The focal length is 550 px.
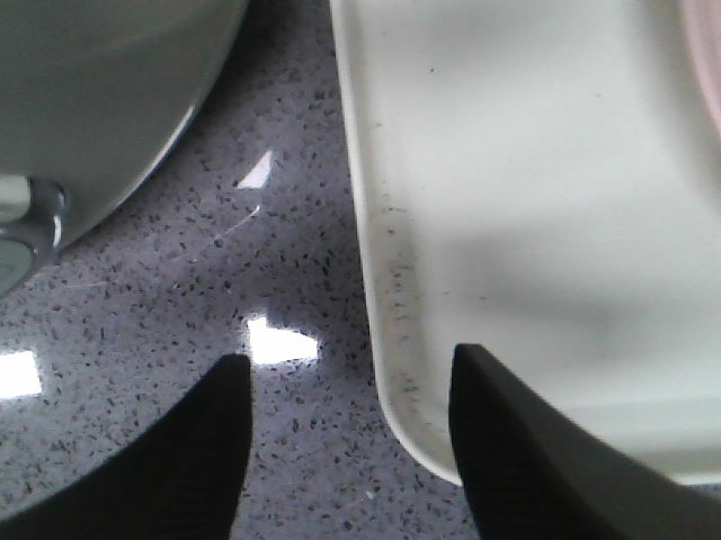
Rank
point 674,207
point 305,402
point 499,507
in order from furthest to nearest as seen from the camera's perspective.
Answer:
point 305,402
point 674,207
point 499,507

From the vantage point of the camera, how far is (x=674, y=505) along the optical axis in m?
0.07

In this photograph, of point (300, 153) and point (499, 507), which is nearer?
point (499, 507)

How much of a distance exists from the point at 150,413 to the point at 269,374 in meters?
0.04

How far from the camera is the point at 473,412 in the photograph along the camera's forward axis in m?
0.10

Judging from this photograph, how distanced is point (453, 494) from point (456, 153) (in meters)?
0.11

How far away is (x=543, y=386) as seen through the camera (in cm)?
17.0

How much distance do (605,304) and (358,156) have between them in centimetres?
8.5

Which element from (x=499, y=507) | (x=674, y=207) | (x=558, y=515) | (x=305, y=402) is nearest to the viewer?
(x=558, y=515)

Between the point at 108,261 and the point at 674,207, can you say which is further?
the point at 108,261

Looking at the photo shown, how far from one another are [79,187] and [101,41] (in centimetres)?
4.5

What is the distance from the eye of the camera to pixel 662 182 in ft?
0.52

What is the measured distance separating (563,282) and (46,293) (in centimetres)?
17.0

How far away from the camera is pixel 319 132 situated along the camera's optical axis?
174 mm

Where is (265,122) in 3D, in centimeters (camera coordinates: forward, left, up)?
(17.6, 2.5, 3.8)

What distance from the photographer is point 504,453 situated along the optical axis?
9.1 centimetres

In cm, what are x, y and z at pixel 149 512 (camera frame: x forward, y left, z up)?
(6.3, 2.2, -3.0)

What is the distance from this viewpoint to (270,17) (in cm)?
17.0

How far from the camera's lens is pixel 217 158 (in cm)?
17.8

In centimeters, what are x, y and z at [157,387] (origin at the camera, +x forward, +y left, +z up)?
(19.0, 6.4, -4.9)

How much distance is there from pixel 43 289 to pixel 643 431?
196 mm

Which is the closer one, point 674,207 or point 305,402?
point 674,207

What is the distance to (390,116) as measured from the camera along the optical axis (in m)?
0.17
